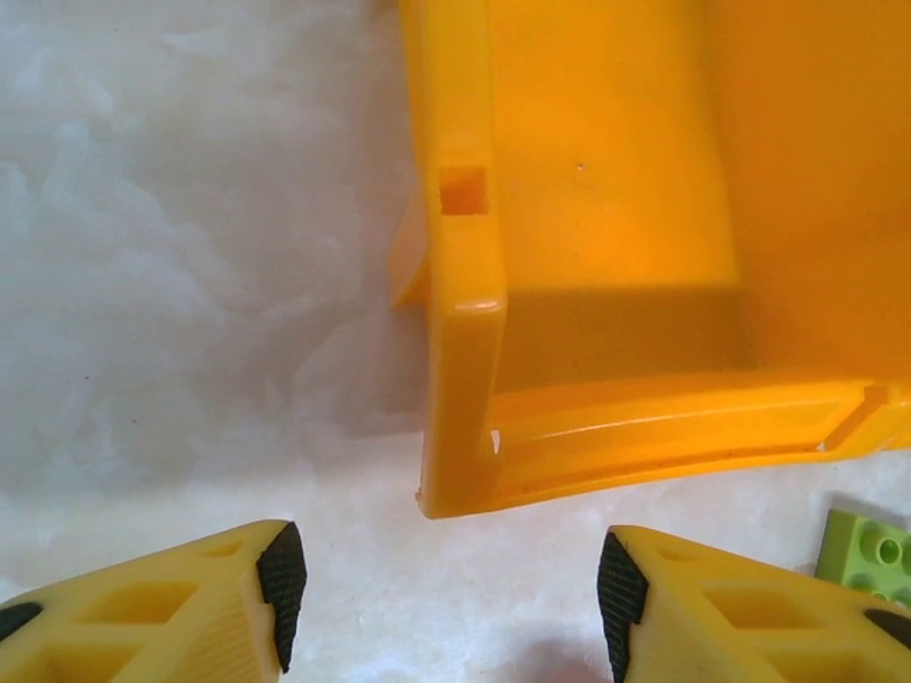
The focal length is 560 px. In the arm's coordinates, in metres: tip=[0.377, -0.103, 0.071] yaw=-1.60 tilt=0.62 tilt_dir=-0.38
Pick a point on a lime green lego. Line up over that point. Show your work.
Lime green lego: at (864, 554)
Where the gripper would land: (398, 501)
Gap right in the image ≈ 0.139 m
Gap up in the image ≈ -0.017 m
Image right, in the arm's axes = (cos(yaw), sin(yaw)) = (cos(-1.60), sin(-1.60)) = (-0.029, -1.000)
Image up, in the arm's axes = (-sin(yaw), cos(yaw)) = (1.000, -0.029)
Move = gap right × image right + gap up × image up = 0.139 × (-0.029, -1.000) + (-0.017) × (1.000, -0.029) = (-0.021, -0.139) m
Target = tip + move = (0.377, -0.103) + (-0.021, -0.139) = (0.356, -0.242) m
Distance to move = √((-0.021)² + (-0.139)²) = 0.141 m
Lined up to begin with (within 0.02 m)? 0.141 ≥ 0.02, so no
